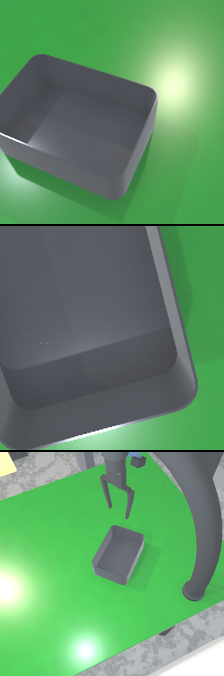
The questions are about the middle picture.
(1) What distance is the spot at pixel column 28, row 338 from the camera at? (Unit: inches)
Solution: 18.9in
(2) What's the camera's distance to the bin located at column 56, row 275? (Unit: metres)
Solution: 0.466m
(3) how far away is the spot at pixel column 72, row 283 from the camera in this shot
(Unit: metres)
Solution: 0.469m
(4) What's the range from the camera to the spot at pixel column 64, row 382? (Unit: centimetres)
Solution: 49.4cm
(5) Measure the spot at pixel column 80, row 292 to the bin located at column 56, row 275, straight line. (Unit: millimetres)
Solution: 26mm
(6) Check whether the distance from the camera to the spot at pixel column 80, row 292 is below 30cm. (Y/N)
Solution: N
